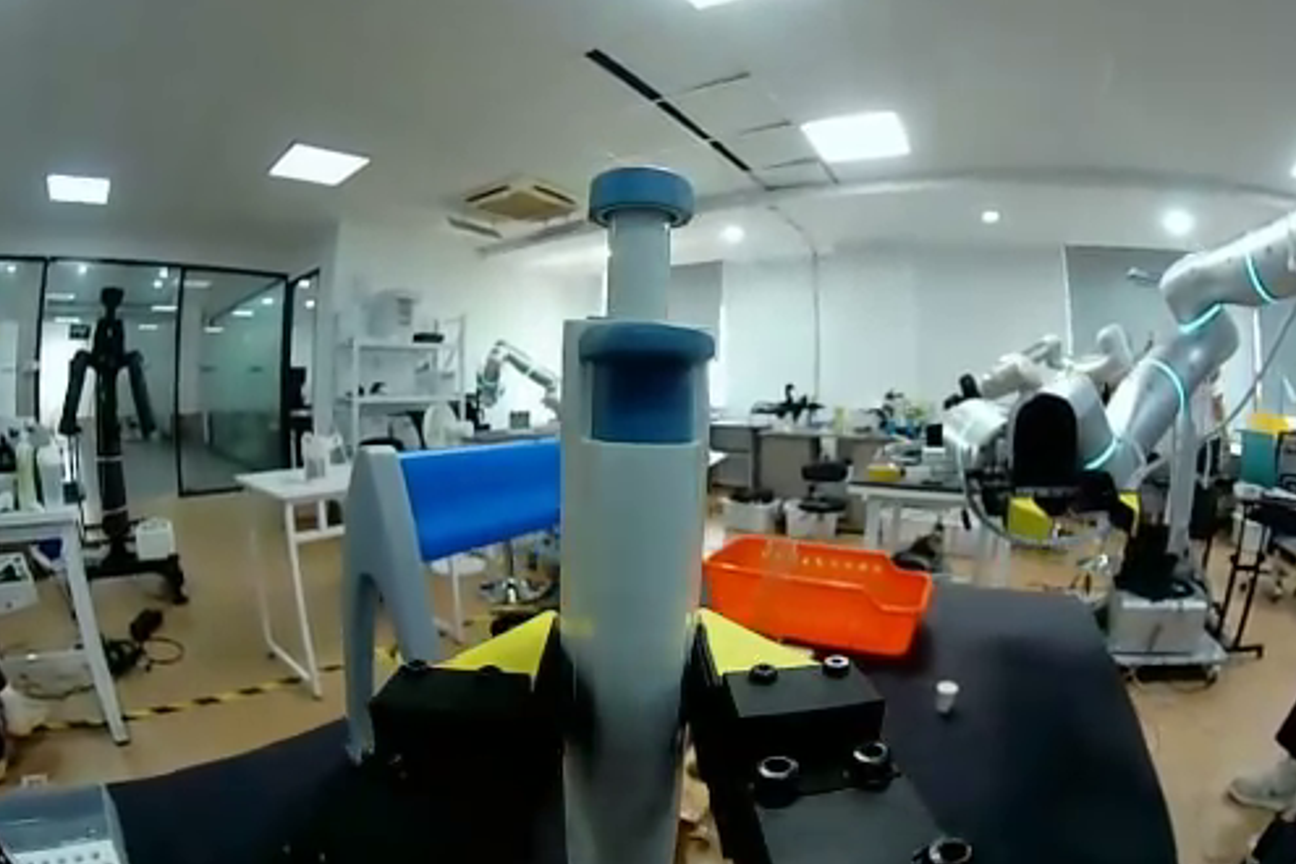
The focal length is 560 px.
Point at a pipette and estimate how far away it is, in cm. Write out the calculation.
Location: (632, 595)
Endpoints: (561, 583), (699, 594)
Size in pixels = sqrt((699 - 561)^2 + (594 - 583)^2) = 138 px
Physical size ≈ 2.0 cm
Distance = focal length * physical size / size in pixels = 560 * 2.0 / 138 = 8.1 cm
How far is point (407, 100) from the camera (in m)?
2.54
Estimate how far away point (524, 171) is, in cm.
367.9
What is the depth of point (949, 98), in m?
2.21
